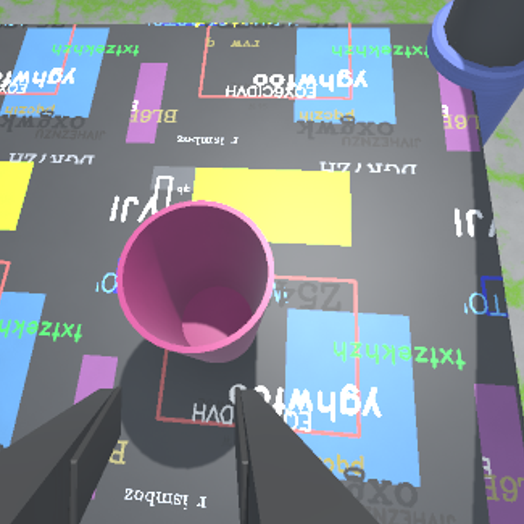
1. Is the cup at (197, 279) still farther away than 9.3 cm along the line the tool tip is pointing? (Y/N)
Y
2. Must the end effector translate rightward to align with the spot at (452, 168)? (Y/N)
Y
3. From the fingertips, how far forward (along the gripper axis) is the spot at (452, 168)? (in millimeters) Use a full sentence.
Along where the gripper points, the separation between its tips and the spot at (452, 168) is 246 mm.
